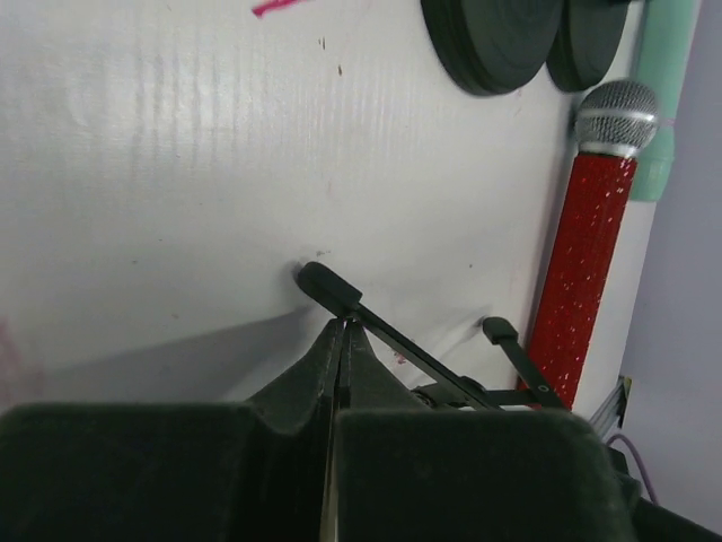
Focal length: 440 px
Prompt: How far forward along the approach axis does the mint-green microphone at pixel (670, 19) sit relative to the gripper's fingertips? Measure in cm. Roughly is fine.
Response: 31 cm from the fingertips.

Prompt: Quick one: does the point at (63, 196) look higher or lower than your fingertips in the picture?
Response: In the picture, the point at (63, 196) appears higher than the fingertips.

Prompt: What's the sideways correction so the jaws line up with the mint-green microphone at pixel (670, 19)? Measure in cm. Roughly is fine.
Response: 26 cm right, roughly.

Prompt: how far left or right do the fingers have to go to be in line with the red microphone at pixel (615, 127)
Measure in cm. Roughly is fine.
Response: Close to 16 cm right.

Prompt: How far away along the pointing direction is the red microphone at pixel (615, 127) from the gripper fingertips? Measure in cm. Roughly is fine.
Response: Approx. 17 cm.

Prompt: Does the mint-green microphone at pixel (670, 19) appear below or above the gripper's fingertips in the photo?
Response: The mint-green microphone at pixel (670, 19) appears above the gripper's fingertips in the photo.

